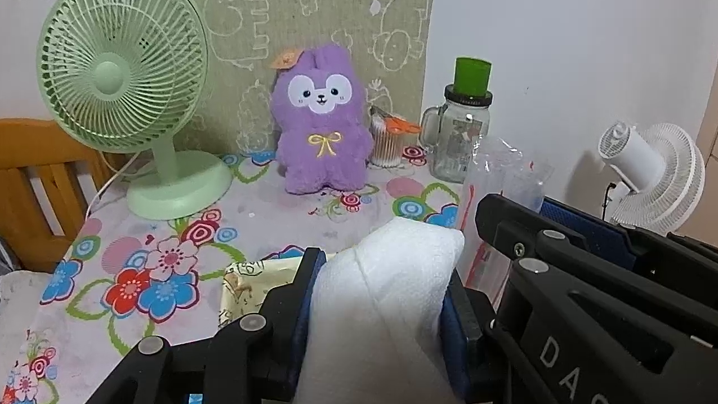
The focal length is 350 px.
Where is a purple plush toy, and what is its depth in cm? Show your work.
Pixel: (325, 142)
Endpoints: (278, 123), (361, 115)
Size in pixels = √((361 - 278)² + (123 - 115)²) = 83 px
Physical size ≈ 11.8 cm
Depth = focal length × physical size / size in pixels = 350 × 11.8 / 83 = 49.8 cm
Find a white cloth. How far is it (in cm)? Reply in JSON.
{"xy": [375, 399], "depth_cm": 7.1}
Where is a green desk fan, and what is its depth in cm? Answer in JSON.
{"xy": [122, 58], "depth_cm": 26.1}
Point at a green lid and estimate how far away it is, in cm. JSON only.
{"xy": [472, 73], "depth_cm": 45.4}
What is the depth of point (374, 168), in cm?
54.9
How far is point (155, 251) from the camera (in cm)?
34.8
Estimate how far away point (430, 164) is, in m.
0.545
